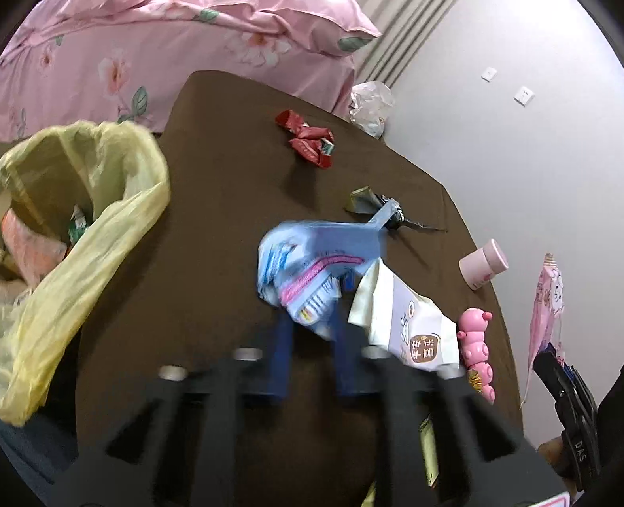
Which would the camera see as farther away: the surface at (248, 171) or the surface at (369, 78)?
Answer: the surface at (369, 78)
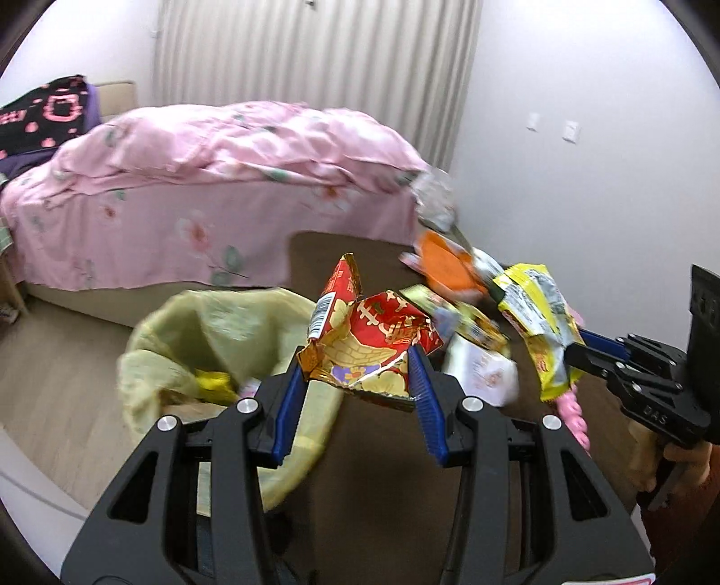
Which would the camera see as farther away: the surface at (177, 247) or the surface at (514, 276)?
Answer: the surface at (177, 247)
